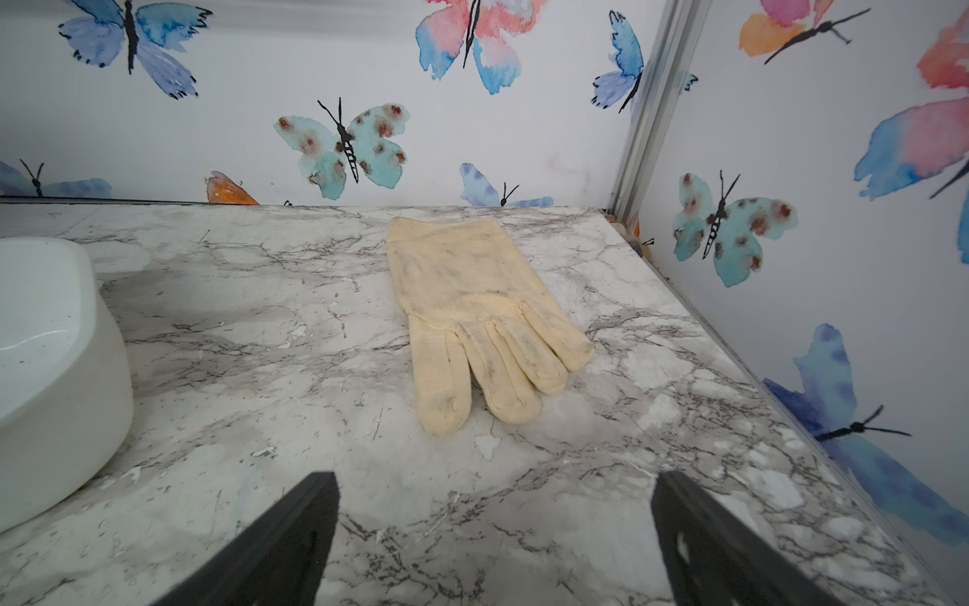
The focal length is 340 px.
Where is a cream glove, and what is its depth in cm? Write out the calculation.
Position in the image: (486, 316)
Edge pixels: (409, 330), (554, 301)
Size in pixels = √((554 - 409)² + (330 - 301)²) = 148 px
Real size ≈ 12.6 cm
Distance = focal length × real size / size in pixels = 340 × 12.6 / 148 = 28.9 cm
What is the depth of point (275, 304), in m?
0.28
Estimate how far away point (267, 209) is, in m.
0.40
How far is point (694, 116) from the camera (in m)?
0.39
